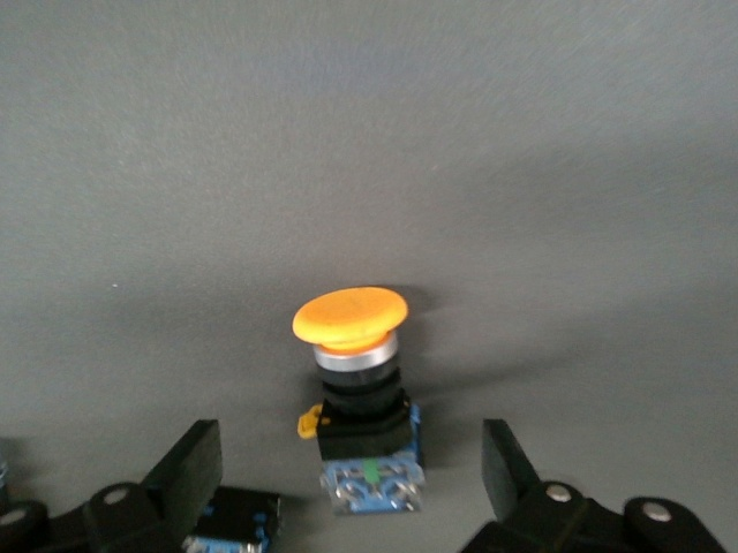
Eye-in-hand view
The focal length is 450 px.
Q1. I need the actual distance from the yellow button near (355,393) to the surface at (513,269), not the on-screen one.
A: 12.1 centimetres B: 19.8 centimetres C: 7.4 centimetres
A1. C

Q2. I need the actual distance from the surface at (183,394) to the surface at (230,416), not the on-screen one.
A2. 2.2 centimetres

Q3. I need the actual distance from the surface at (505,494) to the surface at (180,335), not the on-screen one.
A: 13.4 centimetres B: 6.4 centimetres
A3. A

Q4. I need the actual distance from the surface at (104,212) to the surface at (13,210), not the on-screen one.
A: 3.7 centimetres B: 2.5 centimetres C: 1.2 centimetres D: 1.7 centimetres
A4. A

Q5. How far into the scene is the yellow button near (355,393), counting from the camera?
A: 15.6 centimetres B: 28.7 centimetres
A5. A

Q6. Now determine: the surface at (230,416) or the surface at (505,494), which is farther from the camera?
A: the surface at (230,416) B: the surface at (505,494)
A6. A

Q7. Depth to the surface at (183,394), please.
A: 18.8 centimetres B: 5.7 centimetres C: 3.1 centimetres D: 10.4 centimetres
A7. A

